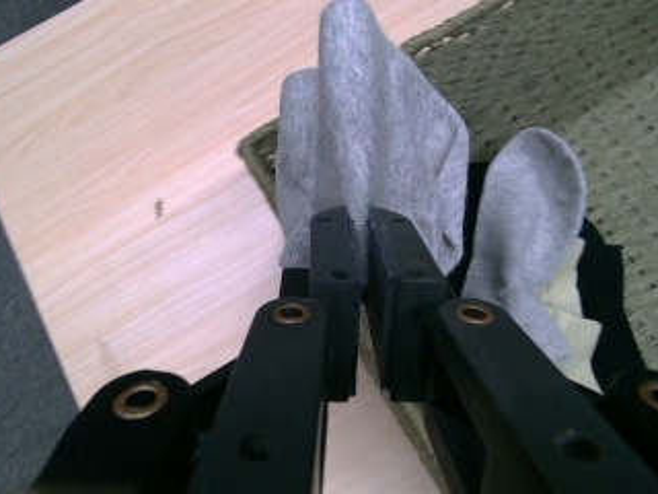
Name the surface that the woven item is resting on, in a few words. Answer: a light wood-grain surface
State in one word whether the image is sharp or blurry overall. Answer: Blurry
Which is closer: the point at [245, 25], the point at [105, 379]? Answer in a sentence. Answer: In the depth comparison of the point at [245, 25] and the point at [105, 379], the closer one is the point at [105, 379].
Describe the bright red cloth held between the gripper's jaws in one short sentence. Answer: The cloth held between the jaws is grey, not red.
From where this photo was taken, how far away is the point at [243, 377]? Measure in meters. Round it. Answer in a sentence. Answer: The picture puts the point at [243, 377] at a depth of 0.06 metres.
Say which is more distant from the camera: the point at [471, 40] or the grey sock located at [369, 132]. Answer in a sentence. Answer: Seen from the camera, of the point at [471, 40] and the grey sock located at [369, 132] the further one is the point at [471, 40].
